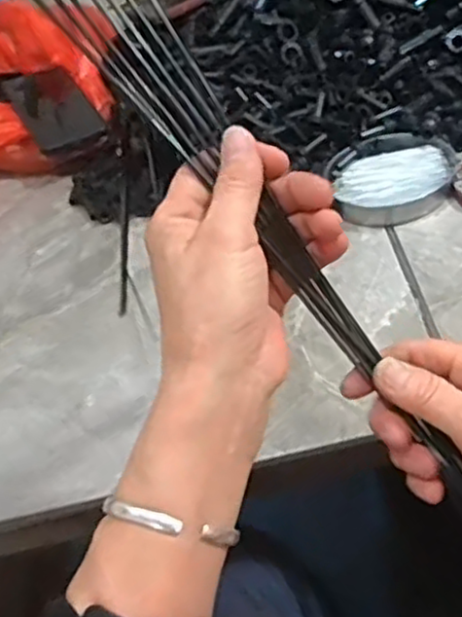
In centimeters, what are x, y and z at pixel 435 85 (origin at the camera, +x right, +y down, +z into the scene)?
(22.5, -24.4, 75.1)

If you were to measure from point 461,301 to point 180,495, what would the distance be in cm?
37.9

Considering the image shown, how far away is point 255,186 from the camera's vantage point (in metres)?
0.32

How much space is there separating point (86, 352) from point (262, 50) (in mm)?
423

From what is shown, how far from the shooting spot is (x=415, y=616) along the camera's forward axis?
98.8 cm

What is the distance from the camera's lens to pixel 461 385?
33.1cm

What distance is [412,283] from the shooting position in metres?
0.61

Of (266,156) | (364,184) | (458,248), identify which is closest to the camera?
(266,156)

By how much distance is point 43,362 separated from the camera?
634mm

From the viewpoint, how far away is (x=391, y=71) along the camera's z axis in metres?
0.78

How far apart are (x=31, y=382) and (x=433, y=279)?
1.184 feet

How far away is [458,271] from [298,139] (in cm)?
23.1

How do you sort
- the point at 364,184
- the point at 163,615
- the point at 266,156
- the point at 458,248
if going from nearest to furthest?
the point at 163,615, the point at 266,156, the point at 458,248, the point at 364,184

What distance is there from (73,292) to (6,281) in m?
0.07

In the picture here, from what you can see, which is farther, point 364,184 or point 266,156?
point 364,184

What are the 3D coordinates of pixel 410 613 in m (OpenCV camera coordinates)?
(0.272, 0.465, 0.993)

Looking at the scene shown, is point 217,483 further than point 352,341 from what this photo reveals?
No

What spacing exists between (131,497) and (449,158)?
1.772 ft

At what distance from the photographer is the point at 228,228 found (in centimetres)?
30.7

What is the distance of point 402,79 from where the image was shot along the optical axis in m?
0.77

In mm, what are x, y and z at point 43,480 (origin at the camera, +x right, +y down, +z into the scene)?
(-142, 133, 554)

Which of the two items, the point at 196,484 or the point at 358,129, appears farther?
the point at 358,129

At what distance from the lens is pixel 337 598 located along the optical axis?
1.04 metres
